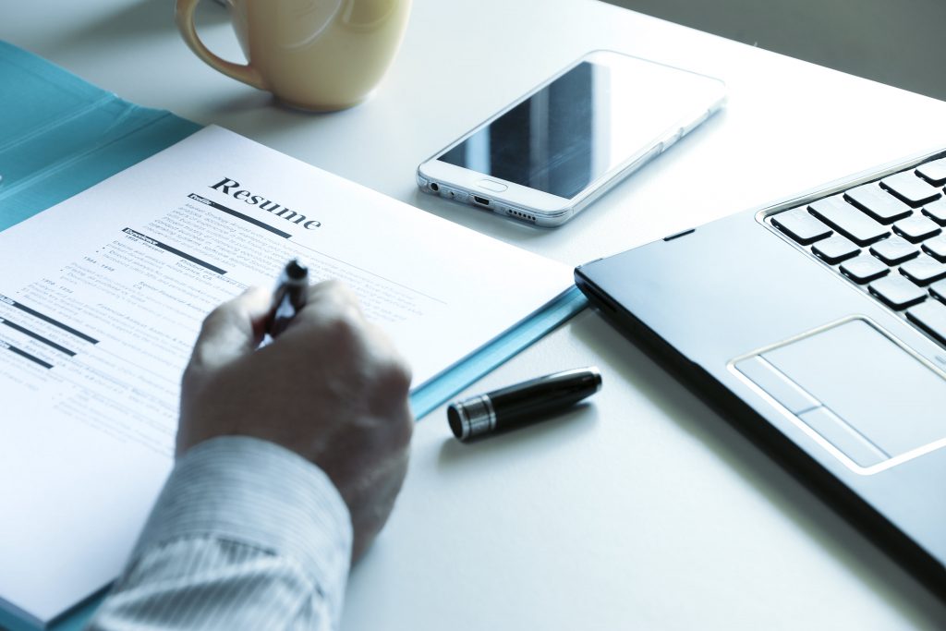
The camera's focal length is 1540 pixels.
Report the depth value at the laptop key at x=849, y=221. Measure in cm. 63.4 centimeters from the camera.
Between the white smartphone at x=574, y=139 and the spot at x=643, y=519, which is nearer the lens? Closer: the spot at x=643, y=519
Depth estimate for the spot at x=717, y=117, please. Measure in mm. Estimated at 767 millimeters.
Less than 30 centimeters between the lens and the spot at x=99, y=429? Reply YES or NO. NO
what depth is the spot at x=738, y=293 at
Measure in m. Depth: 0.607 meters.
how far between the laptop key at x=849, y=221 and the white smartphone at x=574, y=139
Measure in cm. It's about 14.3 centimeters.
